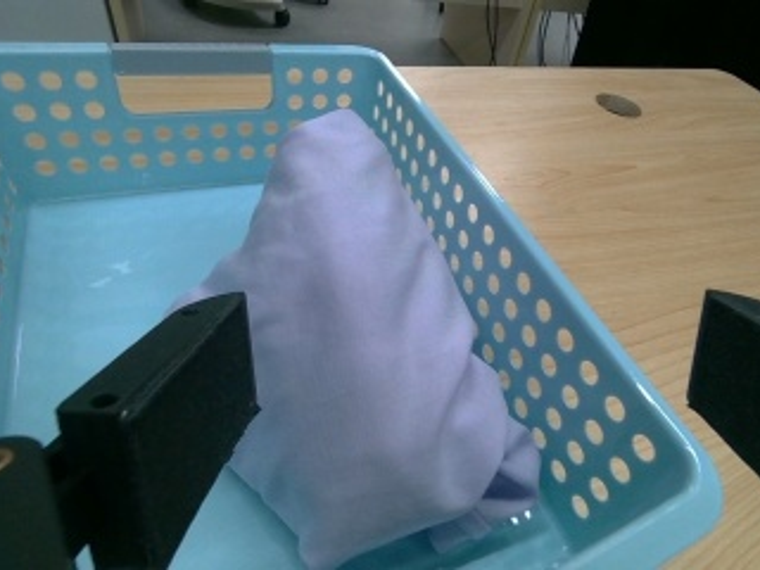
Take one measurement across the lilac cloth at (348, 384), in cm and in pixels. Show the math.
True span ≈ 12.4 cm
Opposite edges: (261, 205), (419, 530)
Span in the image = √((419 − 261)² + (530 − 205)²) = 361 px
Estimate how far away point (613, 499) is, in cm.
17.7
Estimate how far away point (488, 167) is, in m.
0.40
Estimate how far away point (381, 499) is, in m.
0.15
